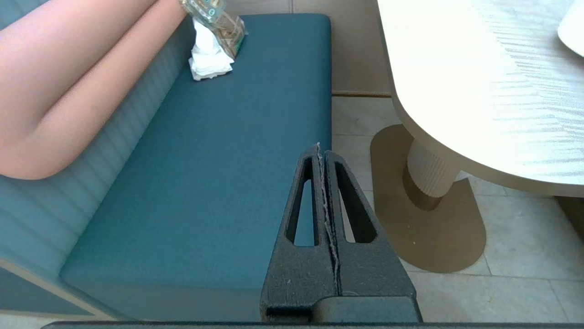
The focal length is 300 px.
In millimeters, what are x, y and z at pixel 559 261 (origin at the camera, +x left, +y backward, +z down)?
(-897, -989, 318)

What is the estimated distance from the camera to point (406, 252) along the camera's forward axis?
1025 mm

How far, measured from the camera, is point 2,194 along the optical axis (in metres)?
0.503

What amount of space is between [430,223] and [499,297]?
0.297 metres

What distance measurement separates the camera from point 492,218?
1.103 metres

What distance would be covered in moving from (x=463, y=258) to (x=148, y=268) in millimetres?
967

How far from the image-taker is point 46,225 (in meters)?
0.585

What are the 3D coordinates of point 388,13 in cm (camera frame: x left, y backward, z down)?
(-18.6, -57.5, -29.8)

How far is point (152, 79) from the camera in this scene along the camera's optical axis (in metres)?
0.889

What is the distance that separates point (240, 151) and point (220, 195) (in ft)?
0.465

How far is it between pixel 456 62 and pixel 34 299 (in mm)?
1102

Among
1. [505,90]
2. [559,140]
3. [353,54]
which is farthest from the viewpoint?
[353,54]

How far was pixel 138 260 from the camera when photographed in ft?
1.991

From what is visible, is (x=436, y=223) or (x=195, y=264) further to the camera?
(x=436, y=223)

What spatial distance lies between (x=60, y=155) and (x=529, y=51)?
81.6 cm

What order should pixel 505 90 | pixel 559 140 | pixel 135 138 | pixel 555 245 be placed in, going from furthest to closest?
pixel 555 245 > pixel 135 138 > pixel 505 90 > pixel 559 140

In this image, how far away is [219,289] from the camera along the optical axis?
1.873 ft

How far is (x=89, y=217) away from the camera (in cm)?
68.2

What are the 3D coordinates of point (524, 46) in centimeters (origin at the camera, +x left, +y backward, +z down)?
(-37.7, -48.0, -19.7)

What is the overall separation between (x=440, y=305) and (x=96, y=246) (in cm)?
96.0

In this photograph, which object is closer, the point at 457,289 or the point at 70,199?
the point at 70,199

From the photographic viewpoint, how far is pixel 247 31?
4.000 feet

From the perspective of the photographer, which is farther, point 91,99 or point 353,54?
point 353,54
